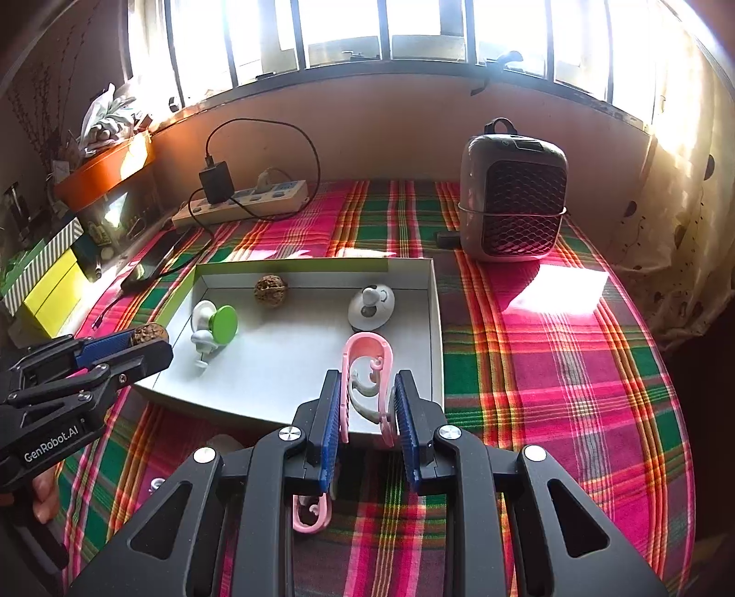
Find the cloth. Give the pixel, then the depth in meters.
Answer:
[551,367], 0.185 meters

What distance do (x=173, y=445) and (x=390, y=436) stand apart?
172mm

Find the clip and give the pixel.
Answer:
[367,362]

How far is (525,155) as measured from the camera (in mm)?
192

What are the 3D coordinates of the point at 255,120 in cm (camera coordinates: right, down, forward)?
(-19.9, -33.9, 40.0)

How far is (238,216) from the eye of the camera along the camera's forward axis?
1.318 feet

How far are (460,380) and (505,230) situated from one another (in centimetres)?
14.9

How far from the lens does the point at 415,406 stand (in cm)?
8.8

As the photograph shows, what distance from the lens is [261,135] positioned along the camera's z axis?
424mm

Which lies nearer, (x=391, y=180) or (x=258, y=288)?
(x=258, y=288)

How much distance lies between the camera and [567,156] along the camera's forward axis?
0.356 meters

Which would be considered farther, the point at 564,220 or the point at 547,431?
the point at 564,220

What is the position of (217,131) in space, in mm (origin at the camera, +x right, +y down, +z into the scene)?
(-287, -343, 416)

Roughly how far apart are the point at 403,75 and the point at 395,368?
425 mm

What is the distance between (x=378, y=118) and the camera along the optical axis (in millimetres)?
388

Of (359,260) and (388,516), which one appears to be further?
(359,260)

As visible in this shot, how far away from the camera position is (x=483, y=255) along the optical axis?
0.262 metres

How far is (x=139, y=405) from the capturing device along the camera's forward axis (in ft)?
0.600

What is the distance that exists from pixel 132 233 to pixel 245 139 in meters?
0.313
